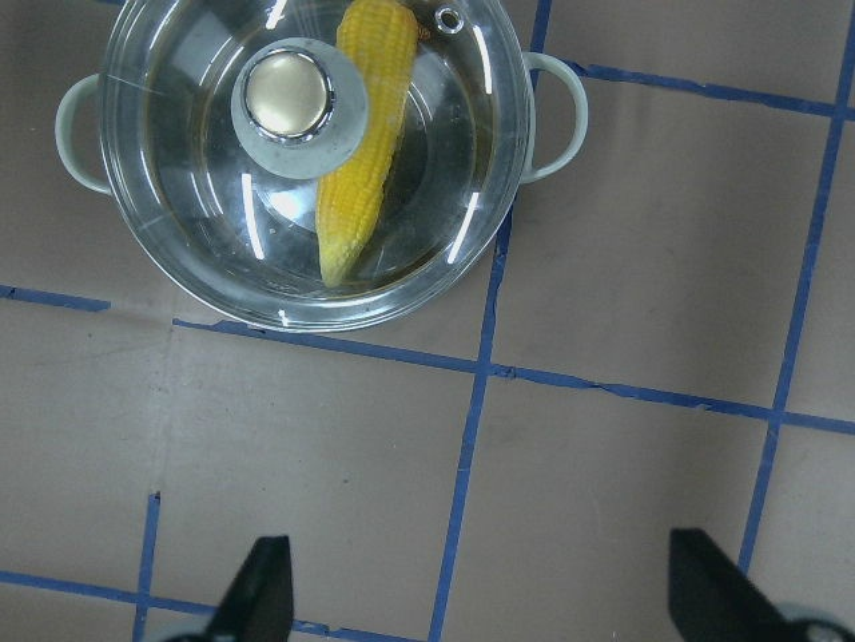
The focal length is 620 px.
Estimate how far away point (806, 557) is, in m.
0.501
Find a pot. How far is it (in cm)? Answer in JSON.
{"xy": [235, 107], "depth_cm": 30.6}
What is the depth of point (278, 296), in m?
0.369
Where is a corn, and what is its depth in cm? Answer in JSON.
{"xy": [378, 30], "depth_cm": 37.7}
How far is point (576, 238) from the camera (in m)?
0.483
